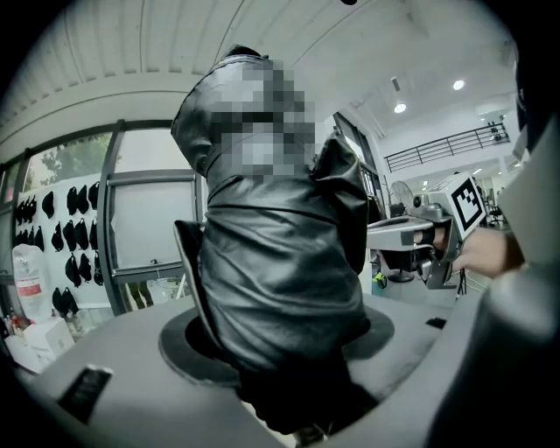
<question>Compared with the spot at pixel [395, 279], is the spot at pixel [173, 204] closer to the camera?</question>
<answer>yes</answer>
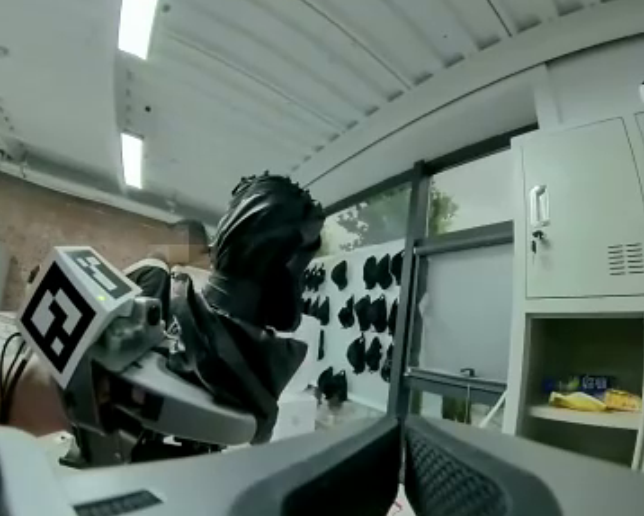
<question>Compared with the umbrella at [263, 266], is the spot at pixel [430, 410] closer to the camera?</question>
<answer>no</answer>
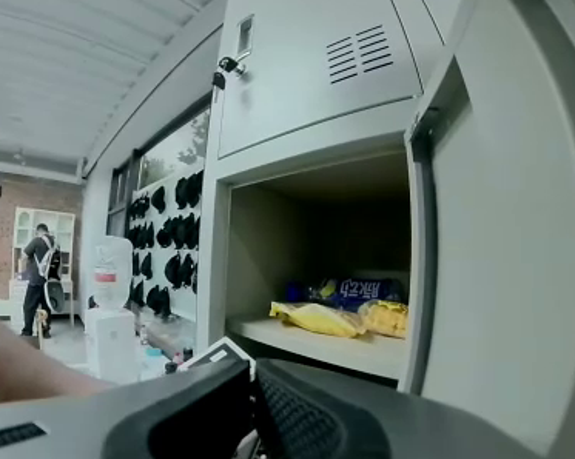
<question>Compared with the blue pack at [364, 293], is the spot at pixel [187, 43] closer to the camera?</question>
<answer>no</answer>
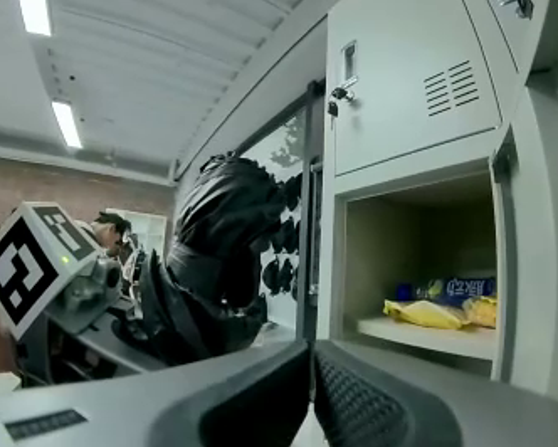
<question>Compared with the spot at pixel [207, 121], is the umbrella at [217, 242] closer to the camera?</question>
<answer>yes</answer>
